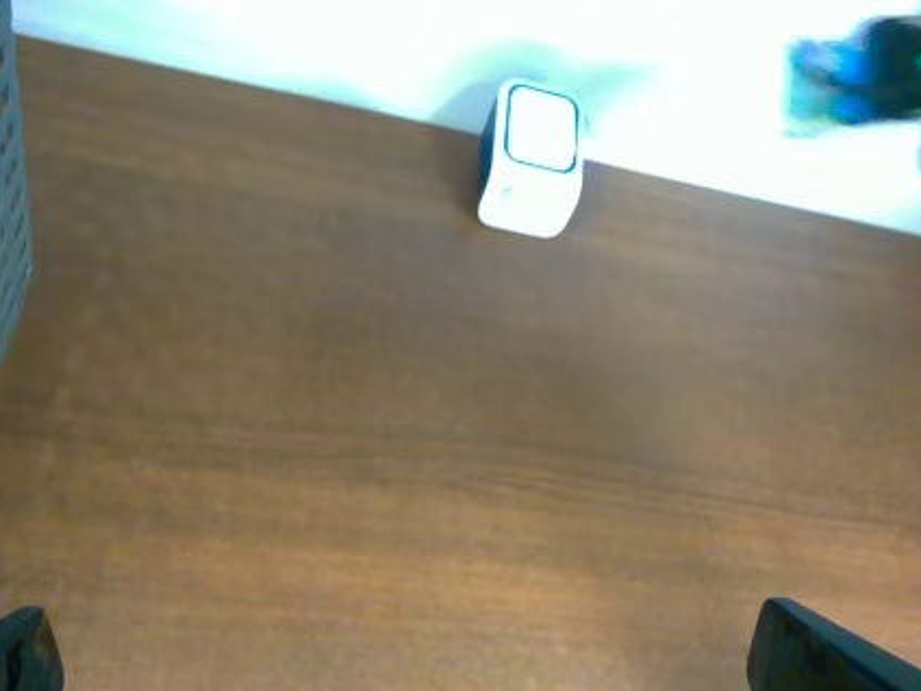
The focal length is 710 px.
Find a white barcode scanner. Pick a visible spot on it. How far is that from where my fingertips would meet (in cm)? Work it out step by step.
Where the fingertips would meet: at (404, 642), depth ≈ 9.5 cm
White barcode scanner: at (531, 151), depth ≈ 65.6 cm
Forward = object depth - fingertip depth = 65.6 - 9.5 = 56.1 cm
Right of the fingertips ≈ 11.3 cm
Down from the fingertips ≈ -25.8 cm
Total distance = sqrt(forward^2 + right^2 + down^2) = sqrt(56.1^2 + 11.3^2 + (-25.8)^2) = 62.8 cm
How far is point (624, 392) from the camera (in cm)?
62.8
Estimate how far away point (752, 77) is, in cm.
70.7
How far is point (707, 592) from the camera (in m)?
0.546
